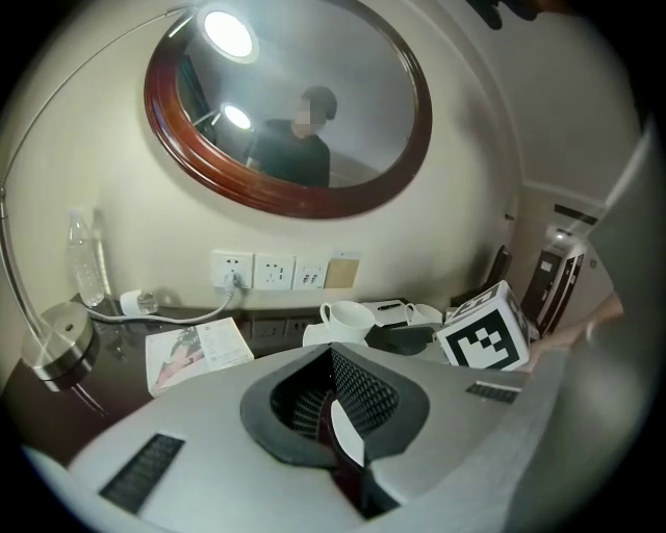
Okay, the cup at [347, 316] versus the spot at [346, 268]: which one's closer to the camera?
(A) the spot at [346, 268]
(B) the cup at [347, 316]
(B) the cup at [347, 316]
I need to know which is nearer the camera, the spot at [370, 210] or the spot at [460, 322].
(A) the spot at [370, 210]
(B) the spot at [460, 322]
(B) the spot at [460, 322]
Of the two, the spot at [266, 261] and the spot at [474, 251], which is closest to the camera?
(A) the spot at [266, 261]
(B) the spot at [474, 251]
(A) the spot at [266, 261]
